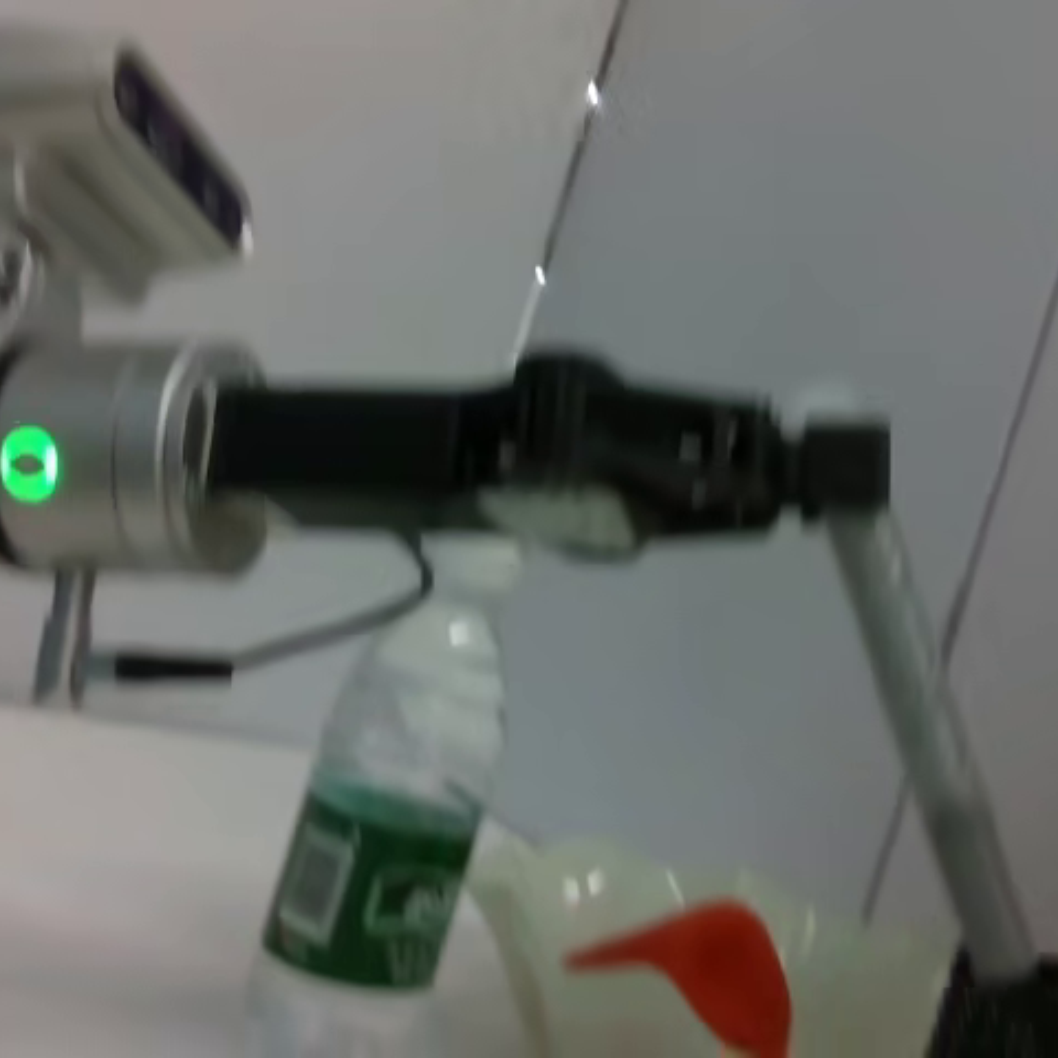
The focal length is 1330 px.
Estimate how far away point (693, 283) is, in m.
0.81
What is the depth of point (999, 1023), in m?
0.34
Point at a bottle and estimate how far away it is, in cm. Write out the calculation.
Pixel: (415, 732)
Edges: (308, 785), (482, 816)
Span in pixels = sqrt((482 - 308)^2 + (816 - 785)^2) = 177 px
Physical span: about 5.7 cm
Depth = focal length * physical span / span in pixels = 1330 * 5.7 / 177 = 42.8 cm
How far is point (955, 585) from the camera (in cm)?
62.2
